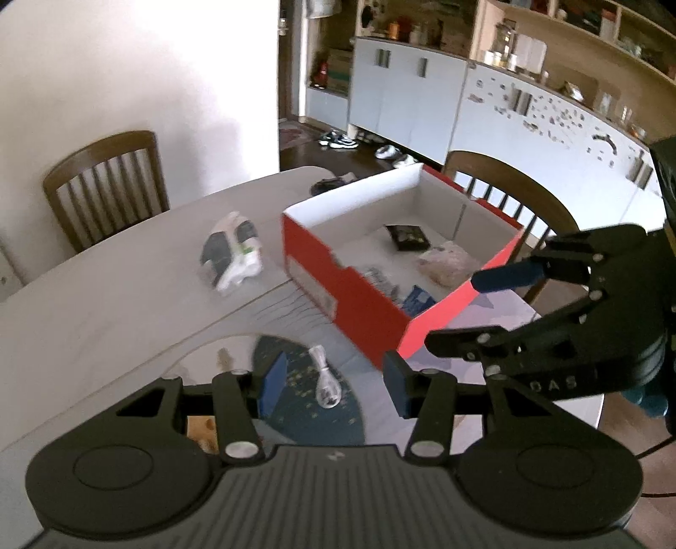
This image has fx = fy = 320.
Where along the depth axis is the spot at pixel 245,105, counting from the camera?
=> Approx. 1121 mm.
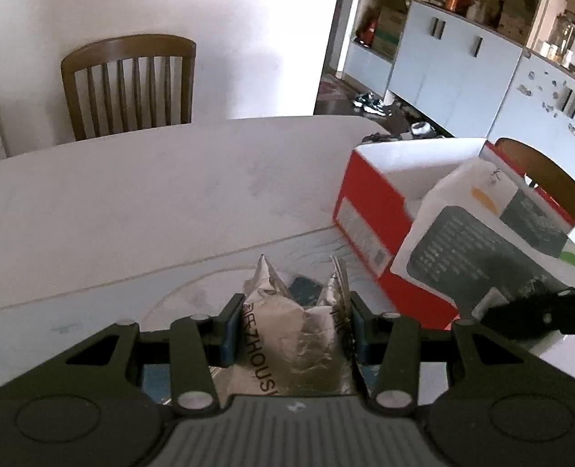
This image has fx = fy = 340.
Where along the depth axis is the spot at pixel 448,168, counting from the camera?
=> Approx. 482 mm.
